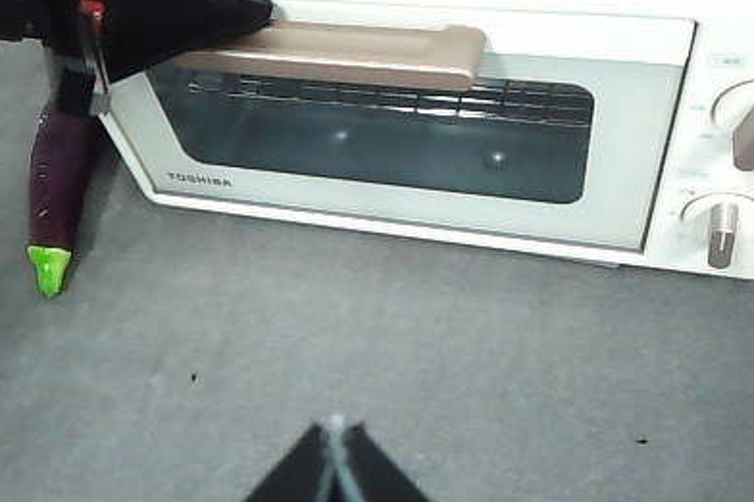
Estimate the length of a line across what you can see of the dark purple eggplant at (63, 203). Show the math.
Real size ≈ 3.2 cm
Endpoints: (30, 195), (82, 208)
Apparent size = √((82 − 30)² + (208 − 195)²) = 54 px
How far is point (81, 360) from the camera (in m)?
0.519
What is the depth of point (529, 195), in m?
0.451
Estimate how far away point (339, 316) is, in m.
0.512
